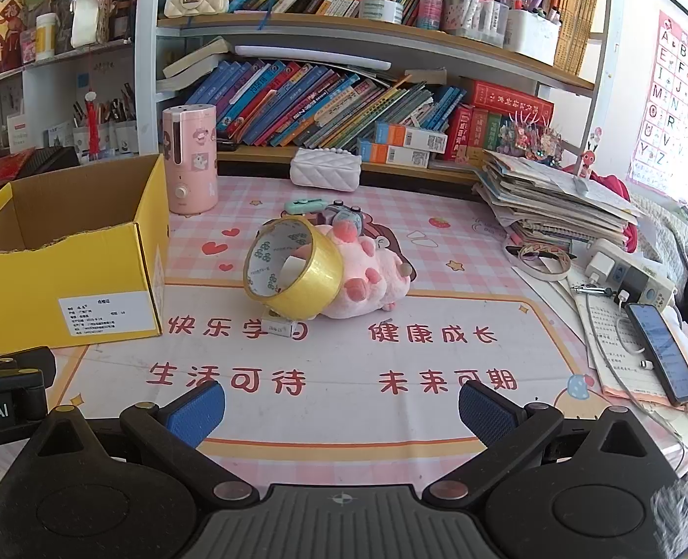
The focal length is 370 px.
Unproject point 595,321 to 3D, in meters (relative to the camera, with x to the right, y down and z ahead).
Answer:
(0.327, 0.051, 0.396)

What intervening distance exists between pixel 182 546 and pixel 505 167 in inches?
24.13

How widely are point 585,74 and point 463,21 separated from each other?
367mm

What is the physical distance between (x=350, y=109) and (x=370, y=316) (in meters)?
0.522

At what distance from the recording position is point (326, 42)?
0.685 m

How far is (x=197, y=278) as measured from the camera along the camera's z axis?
1.295ft

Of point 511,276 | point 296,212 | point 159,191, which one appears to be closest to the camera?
point 159,191

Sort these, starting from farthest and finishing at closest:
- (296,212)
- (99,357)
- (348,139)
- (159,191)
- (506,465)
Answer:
1. (348,139)
2. (296,212)
3. (159,191)
4. (99,357)
5. (506,465)

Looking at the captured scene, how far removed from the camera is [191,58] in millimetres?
601

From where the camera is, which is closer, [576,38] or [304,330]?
[304,330]

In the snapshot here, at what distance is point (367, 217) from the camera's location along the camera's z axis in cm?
58.1

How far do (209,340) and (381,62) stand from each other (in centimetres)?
62.5

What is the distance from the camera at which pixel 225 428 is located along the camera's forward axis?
0.245 m

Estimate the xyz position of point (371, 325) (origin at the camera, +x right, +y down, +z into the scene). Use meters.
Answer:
(0.027, 0.045, 0.363)

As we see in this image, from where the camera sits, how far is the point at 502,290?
44.8cm

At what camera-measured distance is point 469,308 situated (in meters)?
0.407

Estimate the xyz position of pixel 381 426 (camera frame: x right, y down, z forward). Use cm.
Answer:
(2.9, 11.2, 26.5)

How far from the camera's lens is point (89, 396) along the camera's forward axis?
241 mm

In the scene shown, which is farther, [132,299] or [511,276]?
[511,276]

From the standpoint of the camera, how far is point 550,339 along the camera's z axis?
0.372m

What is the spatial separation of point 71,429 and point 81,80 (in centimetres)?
119.2

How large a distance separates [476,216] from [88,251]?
619 mm

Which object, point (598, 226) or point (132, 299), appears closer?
point (132, 299)
